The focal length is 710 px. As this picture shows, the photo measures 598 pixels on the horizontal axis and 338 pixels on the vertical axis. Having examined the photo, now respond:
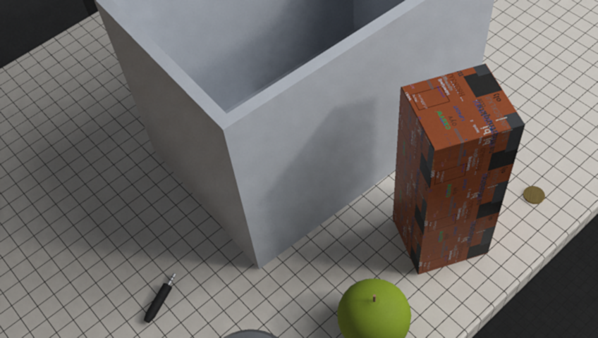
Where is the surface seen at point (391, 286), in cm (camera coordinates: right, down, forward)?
(8.1, 10.3, 61.9)

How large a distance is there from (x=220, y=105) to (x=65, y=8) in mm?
1229

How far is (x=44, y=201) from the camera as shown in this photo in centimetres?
76.7

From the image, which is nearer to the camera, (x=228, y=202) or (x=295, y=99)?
(x=295, y=99)

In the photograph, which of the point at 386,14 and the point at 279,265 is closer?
the point at 386,14

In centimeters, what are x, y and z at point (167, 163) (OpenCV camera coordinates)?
(-14.4, -0.7, 77.6)

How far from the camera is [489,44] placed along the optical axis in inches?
33.58

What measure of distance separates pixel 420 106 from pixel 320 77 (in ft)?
0.27

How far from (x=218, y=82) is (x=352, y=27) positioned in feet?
0.65

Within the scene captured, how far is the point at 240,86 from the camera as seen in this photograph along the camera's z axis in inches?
31.83

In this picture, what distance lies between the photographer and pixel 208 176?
64.8cm

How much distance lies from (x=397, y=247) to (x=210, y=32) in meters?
0.29

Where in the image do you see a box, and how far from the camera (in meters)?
[453,165], 0.545 meters

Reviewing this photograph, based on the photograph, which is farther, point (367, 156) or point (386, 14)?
point (367, 156)

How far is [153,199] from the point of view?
2.484ft

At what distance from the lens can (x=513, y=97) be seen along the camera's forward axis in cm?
80.2

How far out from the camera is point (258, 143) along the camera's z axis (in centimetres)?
56.0

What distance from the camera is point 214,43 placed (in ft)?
2.42
